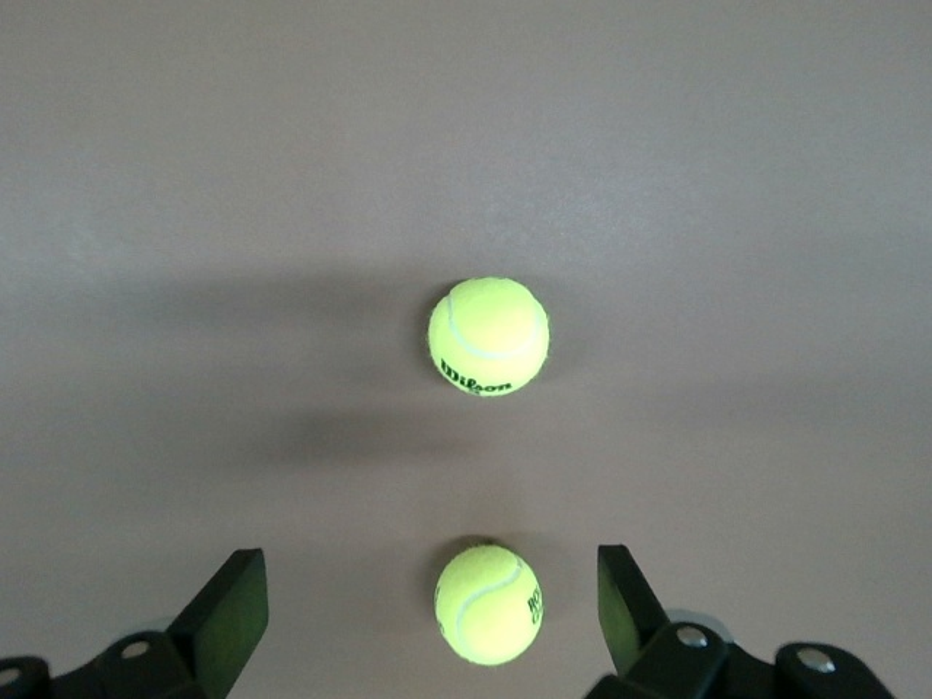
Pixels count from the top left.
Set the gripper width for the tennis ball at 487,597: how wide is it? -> About 6 centimetres.
